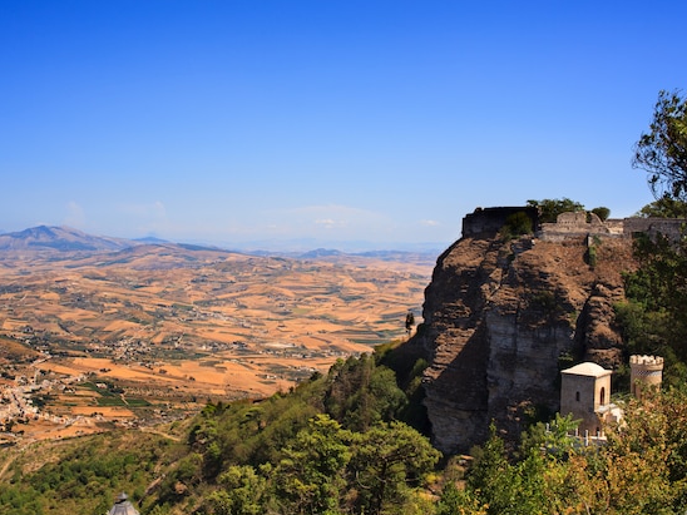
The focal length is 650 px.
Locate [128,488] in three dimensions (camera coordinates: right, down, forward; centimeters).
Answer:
(-1514, 1625, 4570)

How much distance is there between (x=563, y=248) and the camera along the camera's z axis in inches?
1353

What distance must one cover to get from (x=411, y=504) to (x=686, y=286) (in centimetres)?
1404

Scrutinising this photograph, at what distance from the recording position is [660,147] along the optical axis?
15642mm

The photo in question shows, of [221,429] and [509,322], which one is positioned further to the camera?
[221,429]

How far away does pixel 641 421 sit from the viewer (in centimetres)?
1507

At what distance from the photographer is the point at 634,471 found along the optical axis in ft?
39.7

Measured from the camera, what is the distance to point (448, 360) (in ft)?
115

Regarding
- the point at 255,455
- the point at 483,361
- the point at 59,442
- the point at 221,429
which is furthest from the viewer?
the point at 59,442

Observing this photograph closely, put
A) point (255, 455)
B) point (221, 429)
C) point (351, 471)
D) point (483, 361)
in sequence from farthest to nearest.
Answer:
point (221, 429) → point (255, 455) → point (483, 361) → point (351, 471)

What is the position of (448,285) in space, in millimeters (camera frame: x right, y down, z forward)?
(6430, 1700, 40420)

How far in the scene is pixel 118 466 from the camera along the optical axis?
50266 mm

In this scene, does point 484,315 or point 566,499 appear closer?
point 566,499

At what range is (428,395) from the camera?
34.8 metres

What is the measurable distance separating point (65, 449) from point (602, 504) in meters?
55.3

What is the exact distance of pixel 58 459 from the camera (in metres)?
55.0

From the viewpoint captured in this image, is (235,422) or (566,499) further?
(235,422)

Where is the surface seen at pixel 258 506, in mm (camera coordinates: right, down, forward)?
(-3304, 9738, 25453)

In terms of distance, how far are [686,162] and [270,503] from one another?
19747 mm

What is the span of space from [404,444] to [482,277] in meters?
15.2

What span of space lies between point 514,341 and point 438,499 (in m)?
8.59

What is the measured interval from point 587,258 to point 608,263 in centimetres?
103

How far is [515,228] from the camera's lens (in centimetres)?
3902
